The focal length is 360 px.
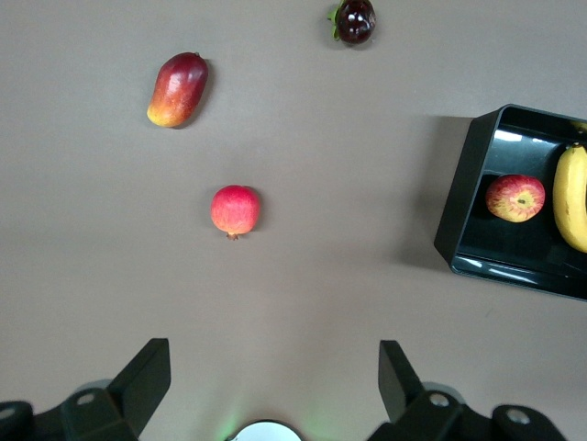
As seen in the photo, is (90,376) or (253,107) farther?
(90,376)

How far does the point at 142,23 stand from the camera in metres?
0.547

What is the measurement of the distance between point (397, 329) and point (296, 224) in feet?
0.879

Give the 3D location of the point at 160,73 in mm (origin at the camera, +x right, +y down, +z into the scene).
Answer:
(-202, -222, 522)

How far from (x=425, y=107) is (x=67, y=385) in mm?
838

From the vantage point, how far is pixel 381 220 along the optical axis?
1.981 ft

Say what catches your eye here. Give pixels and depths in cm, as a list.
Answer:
- box [458, 211]: 53.2 cm

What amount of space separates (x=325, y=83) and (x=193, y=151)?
0.240 meters

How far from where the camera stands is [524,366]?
0.656 metres

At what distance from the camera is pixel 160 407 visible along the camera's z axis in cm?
70.2

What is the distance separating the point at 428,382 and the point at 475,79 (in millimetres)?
540

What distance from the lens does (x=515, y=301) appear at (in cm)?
63.0

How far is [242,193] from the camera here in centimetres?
55.0

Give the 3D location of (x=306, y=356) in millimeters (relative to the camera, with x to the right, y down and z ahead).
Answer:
(19, 248, 666)

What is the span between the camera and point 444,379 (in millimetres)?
667

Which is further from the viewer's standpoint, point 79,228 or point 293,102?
point 79,228

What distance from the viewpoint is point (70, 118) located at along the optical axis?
22.94 inches

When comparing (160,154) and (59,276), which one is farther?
(59,276)
